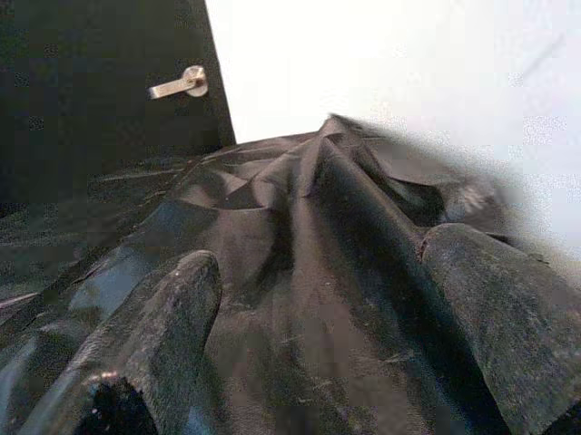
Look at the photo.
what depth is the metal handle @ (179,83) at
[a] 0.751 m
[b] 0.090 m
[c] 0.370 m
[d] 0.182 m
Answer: a
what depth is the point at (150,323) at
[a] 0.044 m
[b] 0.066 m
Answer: b
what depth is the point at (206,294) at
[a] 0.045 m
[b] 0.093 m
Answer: b
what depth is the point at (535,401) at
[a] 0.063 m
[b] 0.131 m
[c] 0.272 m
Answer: a
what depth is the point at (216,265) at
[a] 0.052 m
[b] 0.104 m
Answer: b
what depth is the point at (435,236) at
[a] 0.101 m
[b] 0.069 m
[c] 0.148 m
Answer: a
